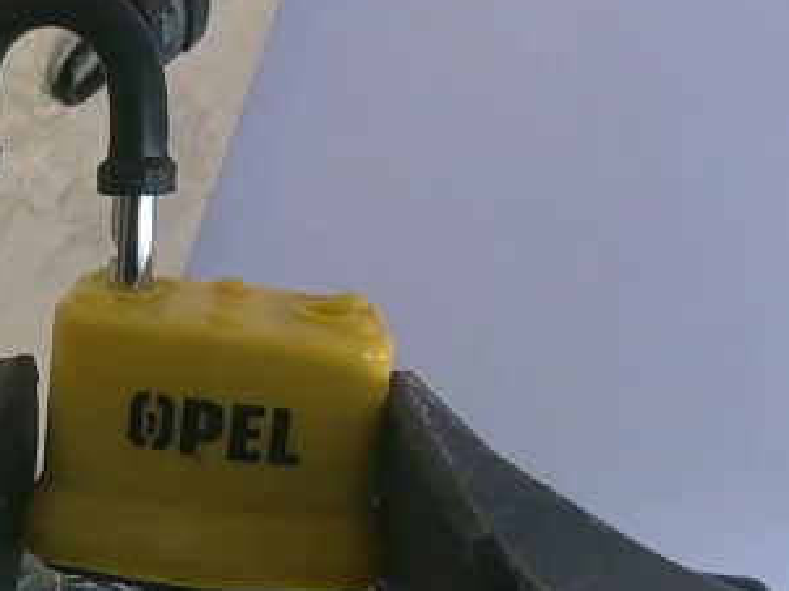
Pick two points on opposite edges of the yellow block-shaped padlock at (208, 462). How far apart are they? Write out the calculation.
True size ≈ 3.9 cm
Opposite edges: (201, 588), (219, 280)
Size in pixels = √((219 − 201)² + (588 − 280)²) = 309 px
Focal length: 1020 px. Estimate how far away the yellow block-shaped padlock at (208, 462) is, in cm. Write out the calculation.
Distance from the camera = focal length × true size ÷ size in pixels = 1020 × 3.9 ÷ 309 = 12.9 cm
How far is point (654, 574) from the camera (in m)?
0.074
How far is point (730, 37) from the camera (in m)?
0.668
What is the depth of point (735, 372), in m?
0.668
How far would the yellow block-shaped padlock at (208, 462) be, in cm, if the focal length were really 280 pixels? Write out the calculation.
Distance from the camera = focal length × true size ÷ size in pixels = 280 × 3.9 ÷ 309 = 3.5 cm
